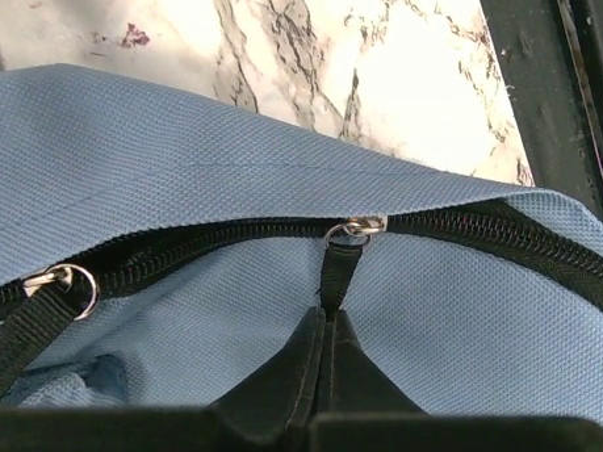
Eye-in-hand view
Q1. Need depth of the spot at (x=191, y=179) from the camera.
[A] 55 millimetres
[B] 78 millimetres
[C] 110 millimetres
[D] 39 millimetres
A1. [C]

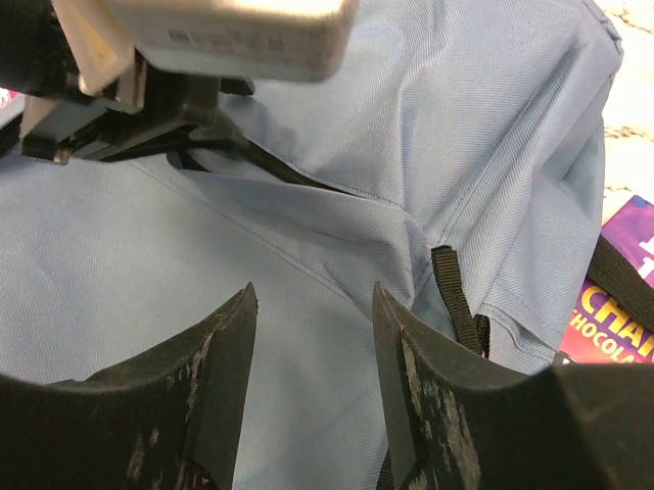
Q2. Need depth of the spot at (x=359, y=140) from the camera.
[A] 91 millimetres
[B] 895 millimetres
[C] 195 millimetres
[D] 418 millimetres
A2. [C]

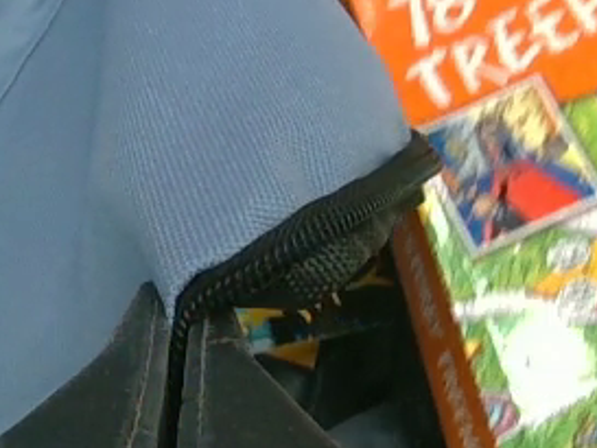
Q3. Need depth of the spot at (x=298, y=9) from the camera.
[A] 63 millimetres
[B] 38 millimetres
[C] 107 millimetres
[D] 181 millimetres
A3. [D]

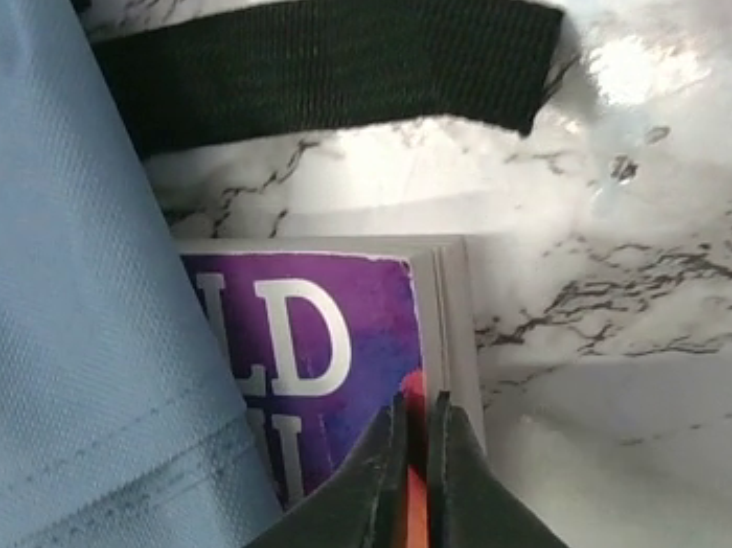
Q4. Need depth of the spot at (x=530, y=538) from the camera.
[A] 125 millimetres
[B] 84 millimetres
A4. [B]

